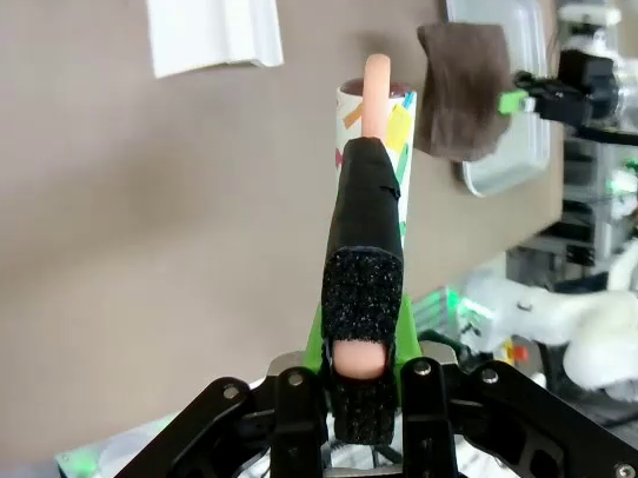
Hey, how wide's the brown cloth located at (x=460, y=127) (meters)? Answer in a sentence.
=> The true width of the brown cloth located at (x=460, y=127) is 0.083 meters.
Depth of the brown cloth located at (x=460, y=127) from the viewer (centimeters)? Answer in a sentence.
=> The brown cloth located at (x=460, y=127) has a depth from the camera of 44.3 centimeters.
